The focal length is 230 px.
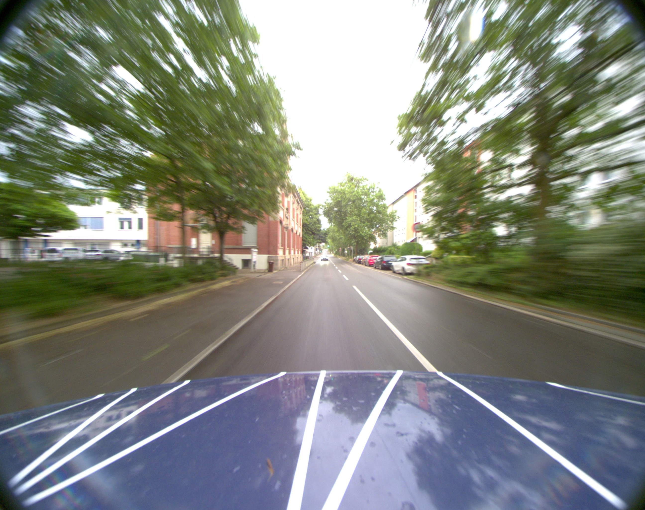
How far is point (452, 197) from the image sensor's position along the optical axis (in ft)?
29.2

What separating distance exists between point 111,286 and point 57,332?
230cm

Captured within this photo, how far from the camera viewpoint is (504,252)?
32.9 feet

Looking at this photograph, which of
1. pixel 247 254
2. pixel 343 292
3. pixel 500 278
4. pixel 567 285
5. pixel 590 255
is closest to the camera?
pixel 590 255

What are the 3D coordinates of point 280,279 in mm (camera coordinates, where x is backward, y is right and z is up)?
(-15300, -2914, -1468)

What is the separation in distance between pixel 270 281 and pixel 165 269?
20.5ft

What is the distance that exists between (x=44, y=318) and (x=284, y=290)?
7.29m

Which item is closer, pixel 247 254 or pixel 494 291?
pixel 494 291

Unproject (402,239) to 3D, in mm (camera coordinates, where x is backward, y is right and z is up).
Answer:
(-51601, 17940, 3985)

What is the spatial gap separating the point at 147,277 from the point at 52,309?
212cm

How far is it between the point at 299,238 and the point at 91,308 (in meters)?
31.9

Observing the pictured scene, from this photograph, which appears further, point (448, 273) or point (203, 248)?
point (203, 248)

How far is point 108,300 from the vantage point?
6335mm

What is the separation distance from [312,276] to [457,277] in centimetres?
1044

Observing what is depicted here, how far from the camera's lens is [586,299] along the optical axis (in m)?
4.66

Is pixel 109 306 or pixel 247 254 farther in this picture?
pixel 247 254

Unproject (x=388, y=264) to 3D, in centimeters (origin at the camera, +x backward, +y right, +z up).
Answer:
(-2166, 622, -67)

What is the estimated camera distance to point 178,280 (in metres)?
9.23

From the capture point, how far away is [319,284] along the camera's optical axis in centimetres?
1304

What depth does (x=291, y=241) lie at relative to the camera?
28395 millimetres

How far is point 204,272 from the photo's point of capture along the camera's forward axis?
10.7 m

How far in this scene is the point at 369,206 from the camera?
4214 centimetres

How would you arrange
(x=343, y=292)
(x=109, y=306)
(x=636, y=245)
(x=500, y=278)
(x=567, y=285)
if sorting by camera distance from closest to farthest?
(x=636, y=245)
(x=567, y=285)
(x=109, y=306)
(x=500, y=278)
(x=343, y=292)
